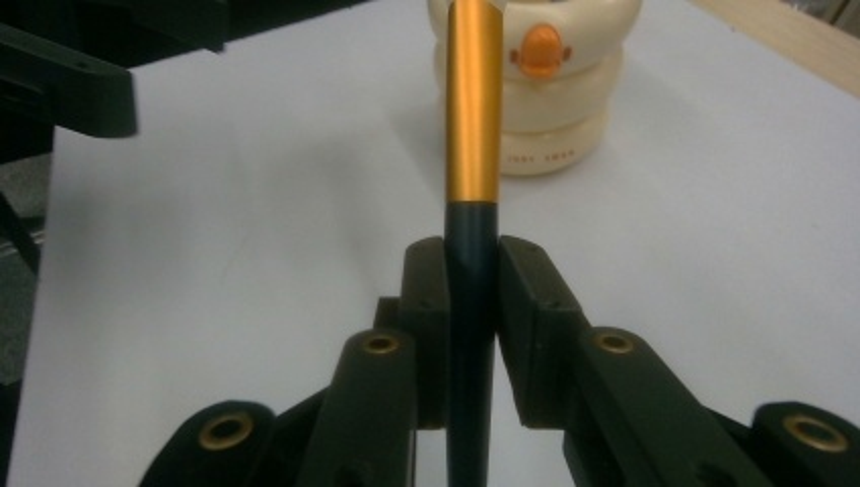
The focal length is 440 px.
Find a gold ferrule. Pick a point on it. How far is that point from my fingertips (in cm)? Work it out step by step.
Where the fingertips would meet: at (464, 269), depth ≈ 11.2 cm
Gold ferrule: at (473, 106), depth ≈ 8.5 cm
Ahead = object depth - fingertip depth = 8.5 - 11.2 = -2.7 cm
Right of the fingertips ≈ 0.0 cm
Down from the fingertips ≈ -3.3 cm
Distance = √(ahead² + right² + down²) = √((-2.7)² + 0.0² + (-3.3)²) = 4.3 cm
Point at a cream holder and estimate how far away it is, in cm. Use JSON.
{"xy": [564, 35], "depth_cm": 18.5}
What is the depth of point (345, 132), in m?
0.299
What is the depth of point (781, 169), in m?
0.248
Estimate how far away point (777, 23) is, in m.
0.364
